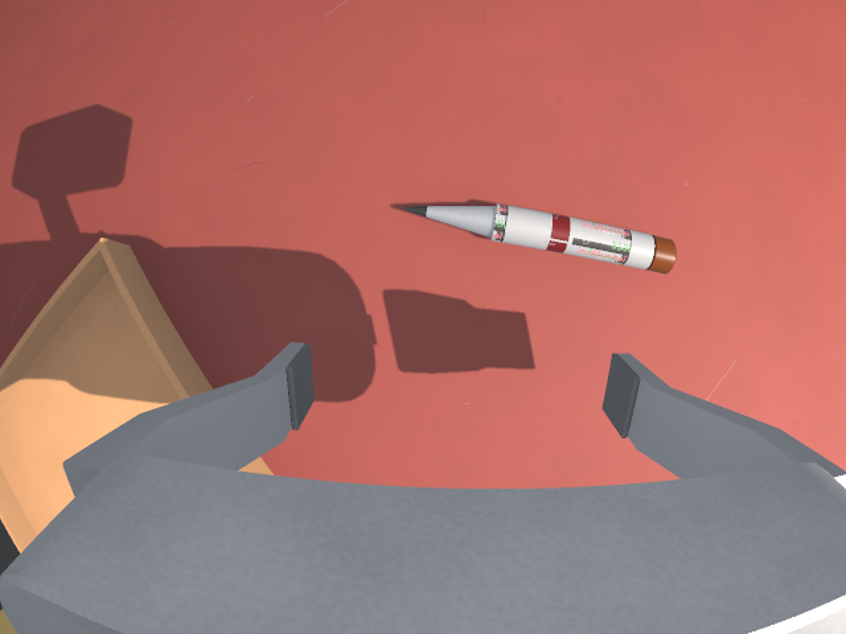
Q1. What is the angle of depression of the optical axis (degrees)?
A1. 87

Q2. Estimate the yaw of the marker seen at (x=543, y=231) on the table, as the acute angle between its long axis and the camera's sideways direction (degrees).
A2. 9

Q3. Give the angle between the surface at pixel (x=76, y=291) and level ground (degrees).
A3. 90

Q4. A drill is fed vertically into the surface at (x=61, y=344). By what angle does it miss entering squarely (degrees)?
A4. 0

